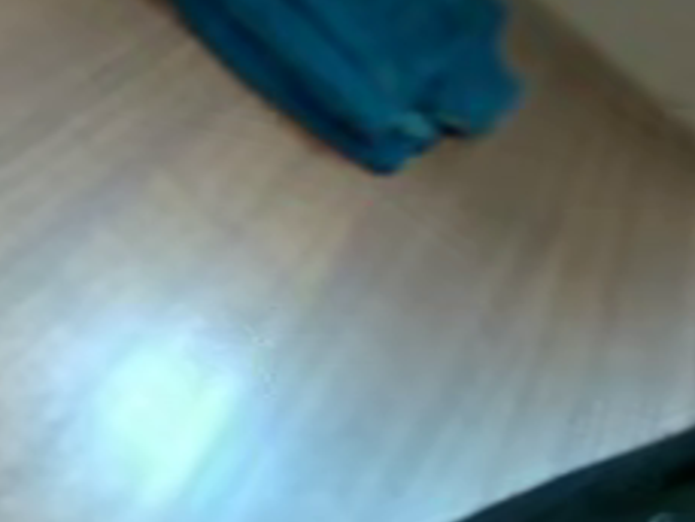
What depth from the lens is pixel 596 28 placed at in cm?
83.7

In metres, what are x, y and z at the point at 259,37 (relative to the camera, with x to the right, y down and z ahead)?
(-0.051, -0.128, 0.563)

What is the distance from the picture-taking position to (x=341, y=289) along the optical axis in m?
0.512

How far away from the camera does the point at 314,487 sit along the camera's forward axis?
430mm

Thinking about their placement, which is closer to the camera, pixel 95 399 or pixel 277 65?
pixel 95 399

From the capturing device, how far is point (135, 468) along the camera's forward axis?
38.7cm

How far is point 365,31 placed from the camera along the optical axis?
1.990 ft

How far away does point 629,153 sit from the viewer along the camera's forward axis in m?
0.776

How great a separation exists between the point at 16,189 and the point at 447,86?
307 millimetres

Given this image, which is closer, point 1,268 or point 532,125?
point 1,268

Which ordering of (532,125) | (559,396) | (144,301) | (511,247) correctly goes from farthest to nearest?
(532,125) → (511,247) → (559,396) → (144,301)

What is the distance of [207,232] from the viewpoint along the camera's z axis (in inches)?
19.07

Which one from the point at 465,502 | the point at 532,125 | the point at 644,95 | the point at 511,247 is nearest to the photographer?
the point at 465,502

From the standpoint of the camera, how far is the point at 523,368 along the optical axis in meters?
0.556

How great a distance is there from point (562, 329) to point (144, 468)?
11.75 inches

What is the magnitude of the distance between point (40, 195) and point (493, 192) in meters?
0.308

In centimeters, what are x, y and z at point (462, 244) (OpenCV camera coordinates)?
(6.7, -1.0, 59.1)

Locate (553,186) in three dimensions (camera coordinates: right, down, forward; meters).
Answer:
(0.140, -0.051, 0.687)

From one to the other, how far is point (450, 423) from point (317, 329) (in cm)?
8.4

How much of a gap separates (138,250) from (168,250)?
1.6cm

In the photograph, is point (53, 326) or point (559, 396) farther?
point (559, 396)

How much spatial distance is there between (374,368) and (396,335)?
30 millimetres

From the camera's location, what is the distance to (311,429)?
44.8 cm
